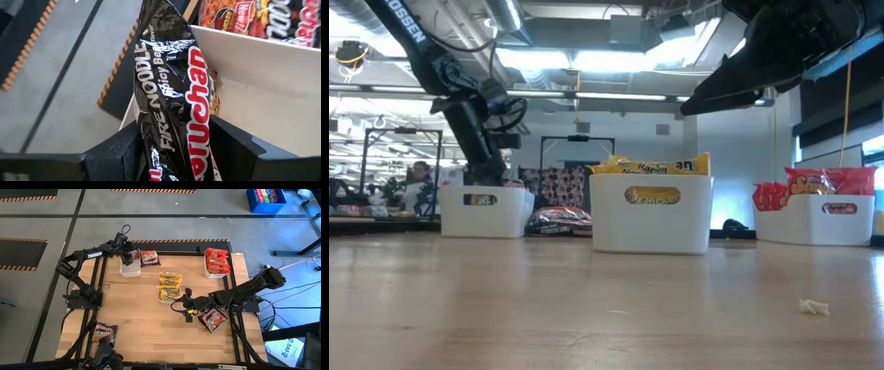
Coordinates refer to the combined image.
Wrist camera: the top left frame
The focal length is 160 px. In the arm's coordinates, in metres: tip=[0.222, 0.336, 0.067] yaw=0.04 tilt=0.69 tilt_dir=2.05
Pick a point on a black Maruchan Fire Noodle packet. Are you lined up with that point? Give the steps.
Black Maruchan Fire Noodle packet: at (173, 95)
Spot straight below the gripper: (177, 120)
Error right in the image ≈ 0.008 m (measured parallel to the ground, though from here the point appears left of the landing spot)
Error up in the image ≈ 0.008 m
Image right, in the arm's axes = (cos(yaw), sin(yaw)) = (cos(0.04), sin(0.04)) = (0.999, 0.040)
Image up, in the arm's axes = (-sin(yaw), cos(yaw)) = (-0.040, 0.999)
Move = error right × image right + error up × image up = 0.008 × (0.999, 0.040) + 0.008 × (-0.040, 0.999) = (0.008, 0.008) m
New position = tip + move = (0.222, 0.336) + (0.008, 0.008) = (0.230, 0.344) m
Length of the move = √(0.008² + 0.008²) = 0.011 m
Lined up (within 0.02 m)? 0.011 < 0.02, so yes
